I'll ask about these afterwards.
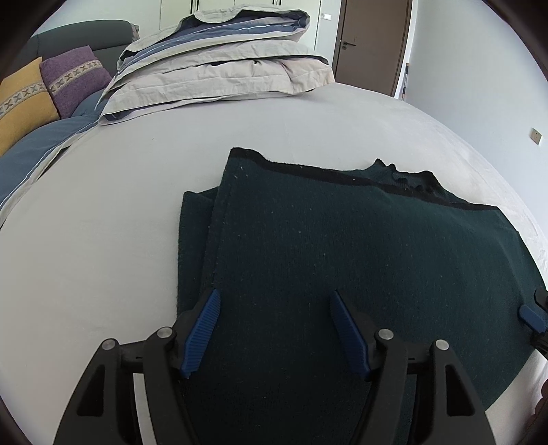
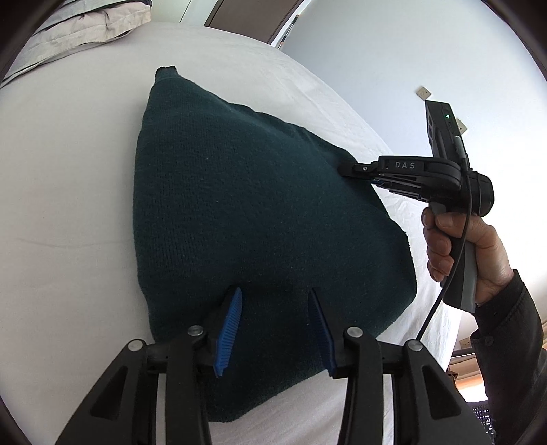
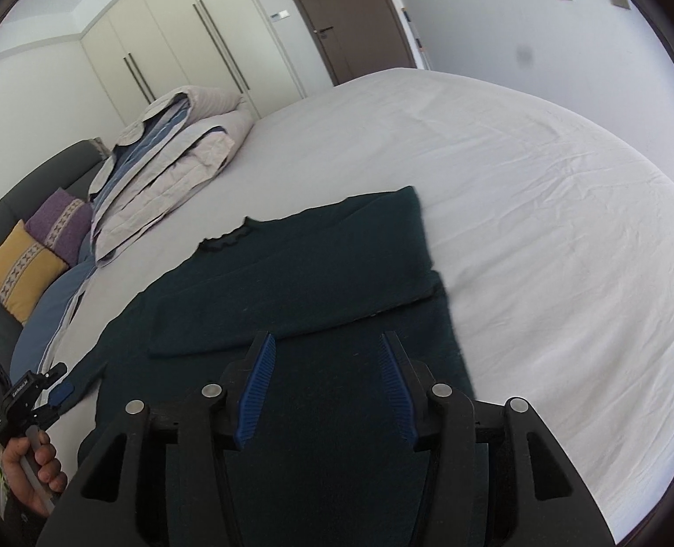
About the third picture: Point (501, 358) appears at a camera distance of 0.157 m.
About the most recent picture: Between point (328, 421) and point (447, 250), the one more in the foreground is point (328, 421).
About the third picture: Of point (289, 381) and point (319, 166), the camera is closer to point (289, 381).
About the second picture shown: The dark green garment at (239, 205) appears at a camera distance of 0.127 m.
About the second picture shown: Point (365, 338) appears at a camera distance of 0.070 m.
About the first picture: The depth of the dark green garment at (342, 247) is 0.136 m.
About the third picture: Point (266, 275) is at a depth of 0.292 m.
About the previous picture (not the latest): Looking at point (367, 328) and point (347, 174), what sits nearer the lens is point (367, 328).
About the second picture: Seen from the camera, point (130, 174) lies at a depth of 0.132 m.
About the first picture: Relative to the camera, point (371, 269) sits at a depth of 0.123 m.
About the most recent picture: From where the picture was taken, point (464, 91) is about 0.493 m away.
